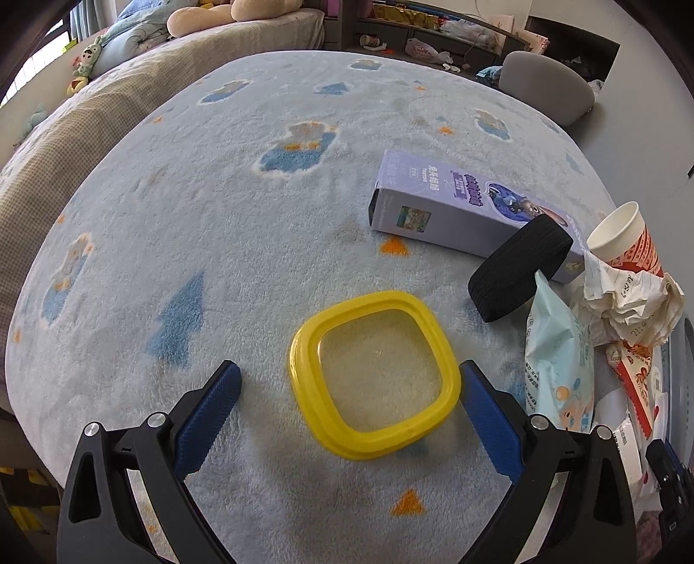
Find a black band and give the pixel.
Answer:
[518, 273]

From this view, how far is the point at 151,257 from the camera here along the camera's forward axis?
0.13m

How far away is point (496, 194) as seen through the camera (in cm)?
13.1

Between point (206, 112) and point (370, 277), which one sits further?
point (206, 112)

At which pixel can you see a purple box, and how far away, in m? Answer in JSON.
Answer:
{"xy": [460, 204], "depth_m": 0.122}

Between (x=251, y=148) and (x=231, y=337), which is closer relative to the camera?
(x=231, y=337)

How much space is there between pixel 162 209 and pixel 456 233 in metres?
0.19

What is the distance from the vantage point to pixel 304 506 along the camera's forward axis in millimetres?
86

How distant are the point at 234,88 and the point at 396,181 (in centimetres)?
30.8

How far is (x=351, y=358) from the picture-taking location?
11.7 cm

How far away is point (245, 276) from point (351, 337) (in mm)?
63

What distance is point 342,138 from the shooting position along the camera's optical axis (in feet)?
0.63

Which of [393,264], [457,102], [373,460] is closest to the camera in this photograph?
[373,460]

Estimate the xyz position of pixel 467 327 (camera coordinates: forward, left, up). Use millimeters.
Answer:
(127, -61, -16)

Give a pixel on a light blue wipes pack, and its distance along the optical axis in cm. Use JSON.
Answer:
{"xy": [558, 360], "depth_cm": 8.4}

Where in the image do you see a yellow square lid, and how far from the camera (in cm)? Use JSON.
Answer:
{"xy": [375, 375], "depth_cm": 11.4}

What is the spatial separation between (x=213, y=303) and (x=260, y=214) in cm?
6.1

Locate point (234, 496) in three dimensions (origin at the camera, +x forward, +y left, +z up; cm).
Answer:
(8.4, 5.0, -8.7)

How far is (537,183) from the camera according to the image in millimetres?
198

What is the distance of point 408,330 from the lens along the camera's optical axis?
12.5 cm

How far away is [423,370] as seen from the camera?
0.12m
